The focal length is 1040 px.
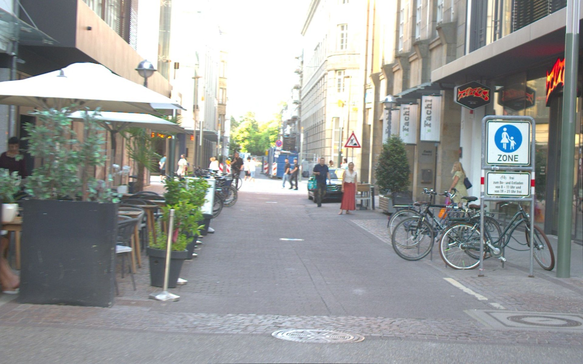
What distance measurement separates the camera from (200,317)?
10.2 m

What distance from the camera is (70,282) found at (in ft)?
32.5

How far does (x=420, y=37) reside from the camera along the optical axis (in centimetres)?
4242

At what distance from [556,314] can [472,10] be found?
22.2 meters

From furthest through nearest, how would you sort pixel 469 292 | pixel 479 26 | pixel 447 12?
pixel 447 12 → pixel 479 26 → pixel 469 292

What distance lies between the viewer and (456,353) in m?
8.50

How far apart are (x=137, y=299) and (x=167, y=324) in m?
1.79

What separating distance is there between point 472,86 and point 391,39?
84.0 feet

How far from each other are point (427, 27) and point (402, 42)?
7.45 meters

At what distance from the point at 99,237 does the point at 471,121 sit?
21.4 m

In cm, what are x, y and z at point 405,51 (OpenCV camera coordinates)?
(524, -571, 4718)

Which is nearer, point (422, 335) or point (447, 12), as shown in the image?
point (422, 335)

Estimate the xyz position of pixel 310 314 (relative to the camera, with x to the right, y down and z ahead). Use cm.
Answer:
(21, 137, 1056)

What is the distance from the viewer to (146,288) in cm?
1203

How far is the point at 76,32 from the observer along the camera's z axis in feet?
69.1

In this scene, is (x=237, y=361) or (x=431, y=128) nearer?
(x=237, y=361)

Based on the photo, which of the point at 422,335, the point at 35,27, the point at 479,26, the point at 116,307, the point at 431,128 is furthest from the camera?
the point at 431,128

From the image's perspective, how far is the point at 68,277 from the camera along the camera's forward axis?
390 inches

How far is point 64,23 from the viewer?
827 inches

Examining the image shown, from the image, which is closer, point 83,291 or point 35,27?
point 83,291

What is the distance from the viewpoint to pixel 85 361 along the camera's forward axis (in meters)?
7.58

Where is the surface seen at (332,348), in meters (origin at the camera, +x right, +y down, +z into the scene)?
(0.34, 1.37, 8.41)

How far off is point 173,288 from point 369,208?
23.1 m
